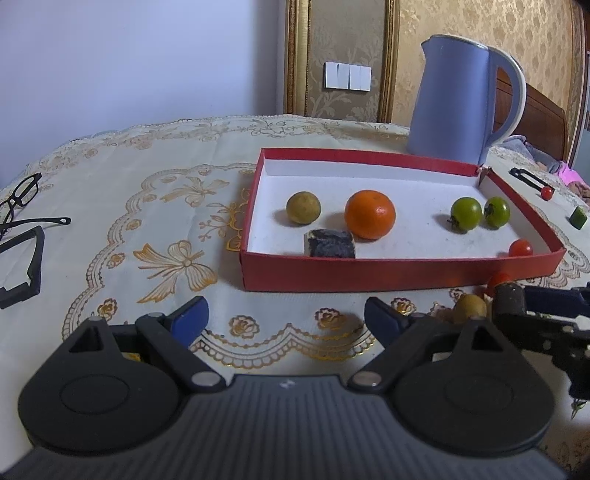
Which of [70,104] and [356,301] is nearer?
[356,301]

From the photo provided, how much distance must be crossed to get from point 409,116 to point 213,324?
43.66 inches

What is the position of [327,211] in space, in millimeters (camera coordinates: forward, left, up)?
(255, -38, 21)

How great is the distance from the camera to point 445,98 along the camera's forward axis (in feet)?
1.100

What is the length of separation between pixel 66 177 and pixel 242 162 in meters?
0.300

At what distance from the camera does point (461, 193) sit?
302 millimetres

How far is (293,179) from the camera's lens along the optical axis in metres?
0.309

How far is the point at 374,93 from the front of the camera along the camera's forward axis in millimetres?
834

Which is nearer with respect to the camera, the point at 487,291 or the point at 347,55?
the point at 487,291

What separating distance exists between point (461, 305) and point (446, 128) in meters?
0.327

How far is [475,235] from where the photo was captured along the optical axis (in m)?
0.234

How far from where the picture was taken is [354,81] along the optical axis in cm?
78.9

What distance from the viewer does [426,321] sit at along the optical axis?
8.7 cm

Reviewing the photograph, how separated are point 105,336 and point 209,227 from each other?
162mm

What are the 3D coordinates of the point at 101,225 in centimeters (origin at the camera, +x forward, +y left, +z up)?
(22.9, 18.6, 0.9)

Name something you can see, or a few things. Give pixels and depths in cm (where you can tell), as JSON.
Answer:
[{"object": "tray", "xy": [368, 273], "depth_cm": 16.2}, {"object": "black peeler", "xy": [531, 181]}, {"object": "blue kettle", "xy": [460, 99], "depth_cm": 32.0}]

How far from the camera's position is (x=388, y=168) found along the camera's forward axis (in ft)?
1.021
